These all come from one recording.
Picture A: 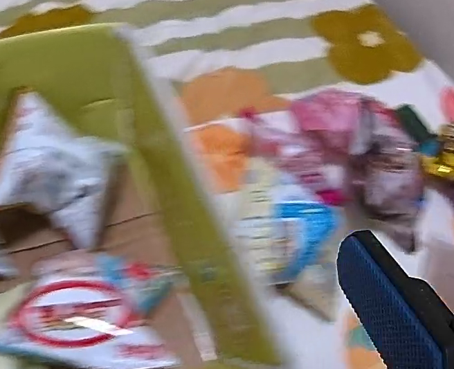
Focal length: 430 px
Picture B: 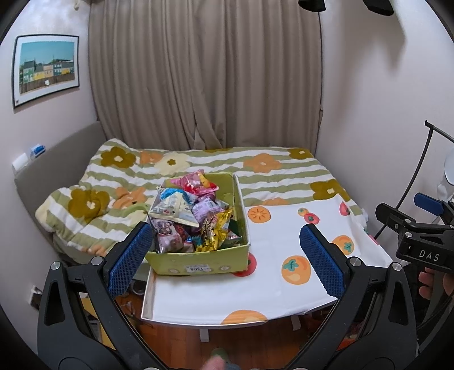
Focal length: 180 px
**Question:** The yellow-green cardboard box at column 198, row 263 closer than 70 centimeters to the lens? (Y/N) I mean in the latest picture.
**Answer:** Y

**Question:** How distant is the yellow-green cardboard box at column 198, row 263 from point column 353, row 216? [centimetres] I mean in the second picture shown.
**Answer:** 51.6 centimeters

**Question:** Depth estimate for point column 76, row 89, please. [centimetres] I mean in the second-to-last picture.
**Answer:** 30.7 centimeters

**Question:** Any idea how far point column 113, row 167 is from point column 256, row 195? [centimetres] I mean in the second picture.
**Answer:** 89.9 centimeters

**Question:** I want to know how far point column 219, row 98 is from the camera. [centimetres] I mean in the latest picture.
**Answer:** 122.7 centimeters

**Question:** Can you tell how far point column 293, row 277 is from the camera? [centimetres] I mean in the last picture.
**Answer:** 34.8 centimeters

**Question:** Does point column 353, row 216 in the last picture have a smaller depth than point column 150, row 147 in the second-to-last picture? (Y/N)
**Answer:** N

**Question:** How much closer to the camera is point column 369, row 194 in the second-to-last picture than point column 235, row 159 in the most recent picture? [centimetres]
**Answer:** 86.1 centimeters

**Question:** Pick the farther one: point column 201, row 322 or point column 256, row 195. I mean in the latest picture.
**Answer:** point column 256, row 195

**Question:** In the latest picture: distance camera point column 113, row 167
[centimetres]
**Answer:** 96.1 centimeters

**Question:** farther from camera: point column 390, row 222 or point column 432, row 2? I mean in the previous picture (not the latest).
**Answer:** point column 432, row 2

